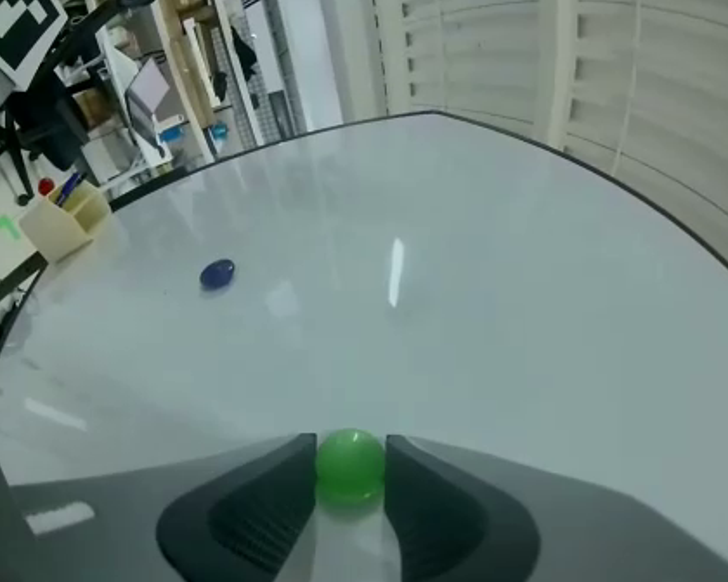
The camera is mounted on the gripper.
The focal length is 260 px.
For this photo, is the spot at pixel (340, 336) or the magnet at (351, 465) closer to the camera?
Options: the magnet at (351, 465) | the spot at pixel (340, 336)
the magnet at (351, 465)
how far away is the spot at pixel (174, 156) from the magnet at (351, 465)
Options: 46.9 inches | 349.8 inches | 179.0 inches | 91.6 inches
91.6 inches
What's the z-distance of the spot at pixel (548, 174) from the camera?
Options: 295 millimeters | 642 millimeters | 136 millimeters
295 millimeters
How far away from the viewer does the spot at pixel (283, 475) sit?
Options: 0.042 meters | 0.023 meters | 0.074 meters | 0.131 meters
0.074 meters
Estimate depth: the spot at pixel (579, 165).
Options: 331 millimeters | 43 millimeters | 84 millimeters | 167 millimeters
331 millimeters
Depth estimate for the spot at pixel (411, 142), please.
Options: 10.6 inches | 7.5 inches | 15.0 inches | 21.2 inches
15.0 inches
